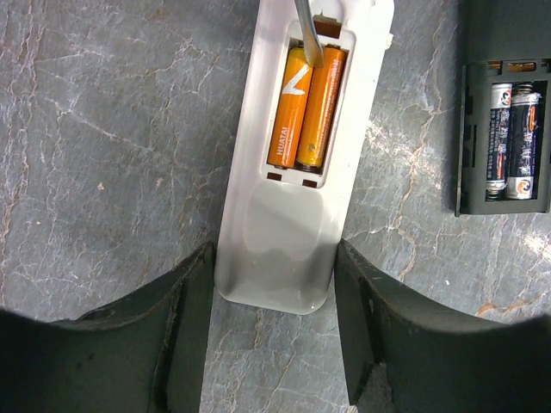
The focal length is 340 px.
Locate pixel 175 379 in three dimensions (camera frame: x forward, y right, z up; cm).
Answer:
(8.7, -2.7, -4.5)

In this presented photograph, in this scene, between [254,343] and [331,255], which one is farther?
[254,343]

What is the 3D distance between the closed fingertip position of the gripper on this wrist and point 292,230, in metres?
0.022

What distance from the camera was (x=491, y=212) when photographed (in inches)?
5.45

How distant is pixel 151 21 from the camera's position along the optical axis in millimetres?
137

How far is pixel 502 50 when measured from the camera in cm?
12.6

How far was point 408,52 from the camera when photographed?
13.8 cm

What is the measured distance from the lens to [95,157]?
0.145 metres

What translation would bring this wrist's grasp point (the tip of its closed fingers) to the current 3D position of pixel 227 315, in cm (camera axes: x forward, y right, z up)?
(0.8, -2.2, -3.1)

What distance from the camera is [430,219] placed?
0.150 m

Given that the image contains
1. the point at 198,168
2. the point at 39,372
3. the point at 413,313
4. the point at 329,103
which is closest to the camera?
the point at 39,372

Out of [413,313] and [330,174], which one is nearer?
[413,313]

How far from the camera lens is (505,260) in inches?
6.03

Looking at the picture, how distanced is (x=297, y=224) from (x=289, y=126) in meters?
0.037

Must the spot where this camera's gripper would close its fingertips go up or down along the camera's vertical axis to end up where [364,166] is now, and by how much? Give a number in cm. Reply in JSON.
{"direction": "up", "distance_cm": 3.7}

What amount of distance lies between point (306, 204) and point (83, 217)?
0.100 meters

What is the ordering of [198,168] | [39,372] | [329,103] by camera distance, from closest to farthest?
[39,372] < [329,103] < [198,168]

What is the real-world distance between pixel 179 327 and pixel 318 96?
8.9 centimetres

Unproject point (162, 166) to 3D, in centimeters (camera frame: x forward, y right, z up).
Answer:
(14.6, -5.1, 1.8)

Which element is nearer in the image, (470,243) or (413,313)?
(413,313)

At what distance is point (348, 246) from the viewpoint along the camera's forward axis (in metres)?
0.137

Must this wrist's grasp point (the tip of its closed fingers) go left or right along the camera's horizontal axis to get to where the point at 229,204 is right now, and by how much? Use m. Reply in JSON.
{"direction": "left", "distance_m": 0.018}

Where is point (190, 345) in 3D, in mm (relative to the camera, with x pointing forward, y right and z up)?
(102, -27, -42)

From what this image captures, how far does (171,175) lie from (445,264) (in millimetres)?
129

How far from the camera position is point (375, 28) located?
0.120 metres

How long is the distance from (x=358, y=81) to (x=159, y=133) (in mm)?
84

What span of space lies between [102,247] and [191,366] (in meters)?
0.078
